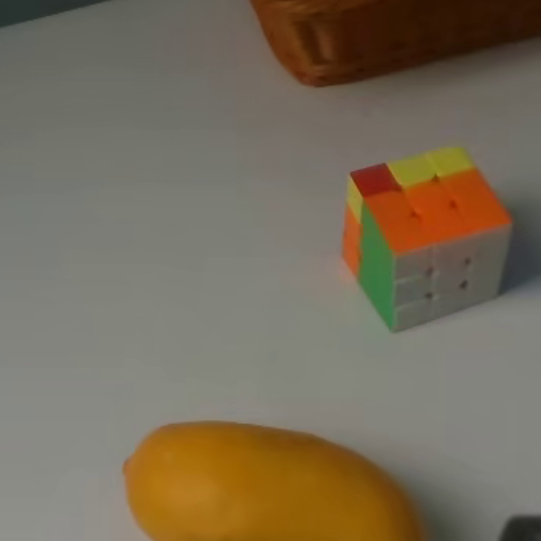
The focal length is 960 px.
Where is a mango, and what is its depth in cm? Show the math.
Position in the image: (256, 503)
Edge pixels: (126, 487), (420, 524)
Size in pixels = √((420 − 126)² + (524 − 487)²) = 296 px
Physical size ≈ 11.6 cm
Depth = focal length × physical size / size in pixels = 960 × 11.6 / 296 = 37.6 cm
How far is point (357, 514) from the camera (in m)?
0.362
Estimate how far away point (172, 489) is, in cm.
38.0
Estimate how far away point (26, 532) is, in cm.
43.3
